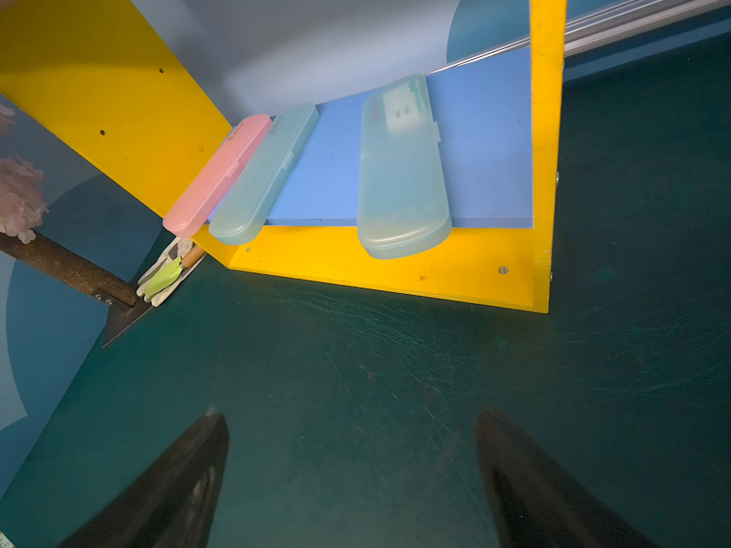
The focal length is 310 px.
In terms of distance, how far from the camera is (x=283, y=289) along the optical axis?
1.592 feet

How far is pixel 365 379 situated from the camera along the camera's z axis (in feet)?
1.189

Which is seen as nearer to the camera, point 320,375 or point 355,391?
point 355,391

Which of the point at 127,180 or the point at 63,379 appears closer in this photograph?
the point at 127,180

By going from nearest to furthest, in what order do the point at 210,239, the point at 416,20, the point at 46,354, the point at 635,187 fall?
1. the point at 635,187
2. the point at 416,20
3. the point at 210,239
4. the point at 46,354

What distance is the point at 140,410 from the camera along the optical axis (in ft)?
1.570

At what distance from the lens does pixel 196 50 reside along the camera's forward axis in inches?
20.77

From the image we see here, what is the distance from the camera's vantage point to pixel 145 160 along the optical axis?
41.6 centimetres

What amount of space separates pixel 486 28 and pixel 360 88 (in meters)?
0.205

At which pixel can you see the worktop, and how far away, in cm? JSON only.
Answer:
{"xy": [332, 356], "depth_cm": 39.2}

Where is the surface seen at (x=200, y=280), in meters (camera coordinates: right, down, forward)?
(-0.333, 0.011, 0.594)

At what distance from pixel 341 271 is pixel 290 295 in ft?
0.301

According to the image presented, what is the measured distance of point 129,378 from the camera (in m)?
0.530

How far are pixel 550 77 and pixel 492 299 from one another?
234 mm

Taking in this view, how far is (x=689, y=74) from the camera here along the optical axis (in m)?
0.393

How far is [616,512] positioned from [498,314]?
16.1cm

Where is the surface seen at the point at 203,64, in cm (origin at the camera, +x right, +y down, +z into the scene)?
(-30.9, -37.3, 54.5)

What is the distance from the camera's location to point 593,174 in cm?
37.9
